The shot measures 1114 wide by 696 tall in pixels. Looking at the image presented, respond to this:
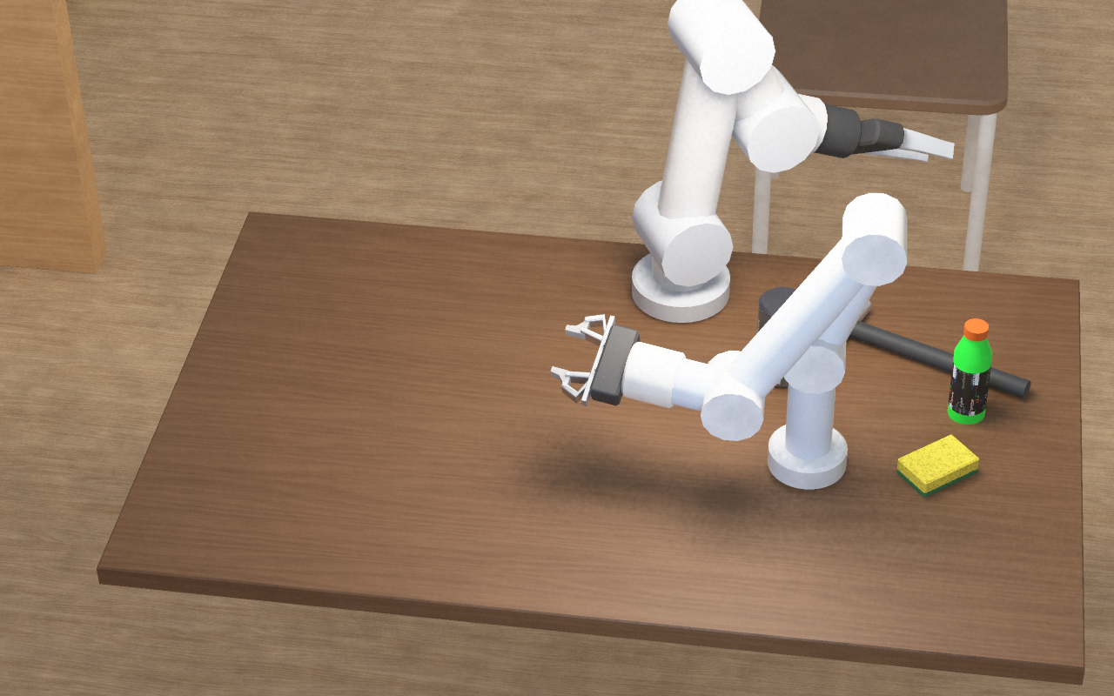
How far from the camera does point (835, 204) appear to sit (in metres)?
4.729

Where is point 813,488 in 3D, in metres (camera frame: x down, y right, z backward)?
(0.174, 0.318, -3.049)

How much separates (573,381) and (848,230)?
1.309 ft

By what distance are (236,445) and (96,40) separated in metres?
2.303

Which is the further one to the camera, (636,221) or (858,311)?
(636,221)

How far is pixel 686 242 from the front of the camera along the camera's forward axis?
3.235 meters

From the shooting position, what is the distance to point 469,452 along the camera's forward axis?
3.117m

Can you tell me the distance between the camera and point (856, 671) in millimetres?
3784

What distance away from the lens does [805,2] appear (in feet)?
14.534

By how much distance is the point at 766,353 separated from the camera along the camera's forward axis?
2.912 meters

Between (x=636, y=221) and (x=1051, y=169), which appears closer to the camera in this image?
(x=636, y=221)

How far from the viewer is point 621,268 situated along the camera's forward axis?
11.190ft

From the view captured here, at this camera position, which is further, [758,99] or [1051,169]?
[1051,169]

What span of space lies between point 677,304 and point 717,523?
0.394 metres

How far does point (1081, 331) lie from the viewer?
4418mm

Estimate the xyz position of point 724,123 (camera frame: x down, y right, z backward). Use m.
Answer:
(-0.289, 0.215, -3.158)

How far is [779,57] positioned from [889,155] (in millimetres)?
955
